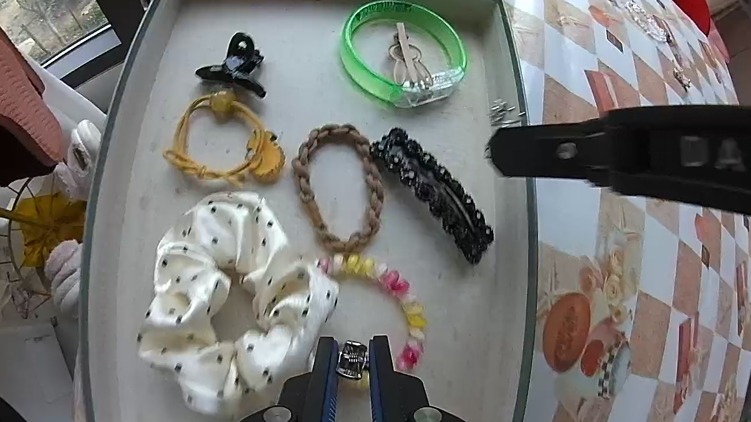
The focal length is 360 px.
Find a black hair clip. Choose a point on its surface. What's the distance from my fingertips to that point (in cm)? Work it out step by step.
Where the fingertips would meet: at (354, 348), depth ≈ 13.1 cm
Black hair clip: at (397, 152), depth ≈ 17.8 cm
Forward = object depth - fingertip depth = 17.8 - 13.1 = 4.7 cm
Right of the fingertips ≈ 2.2 cm
Down from the fingertips ≈ -8.8 cm
Straight-line distance = sqrt(forward^2 + right^2 + down^2) = sqrt(4.7^2 + 2.2^2 + (-8.8)^2) = 10.2 cm
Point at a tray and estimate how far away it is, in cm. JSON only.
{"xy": [294, 1], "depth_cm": 18.3}
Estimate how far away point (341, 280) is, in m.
0.171
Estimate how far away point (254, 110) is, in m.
0.172
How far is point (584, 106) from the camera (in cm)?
22.3
